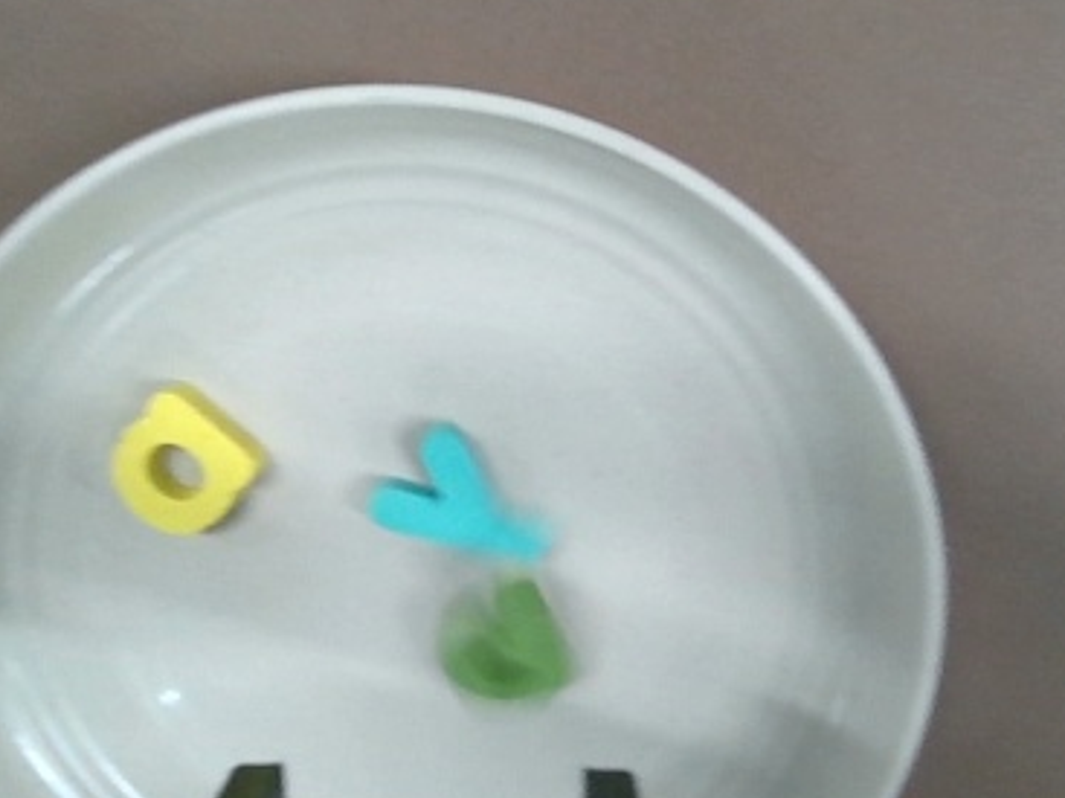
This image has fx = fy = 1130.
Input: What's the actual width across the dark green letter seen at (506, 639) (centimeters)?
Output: 2.5
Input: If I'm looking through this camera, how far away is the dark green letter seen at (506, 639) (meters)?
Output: 0.229
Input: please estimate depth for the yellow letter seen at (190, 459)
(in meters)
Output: 0.220
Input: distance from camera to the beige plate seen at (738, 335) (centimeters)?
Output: 20.3
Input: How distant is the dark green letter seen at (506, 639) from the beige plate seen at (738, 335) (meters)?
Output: 0.078
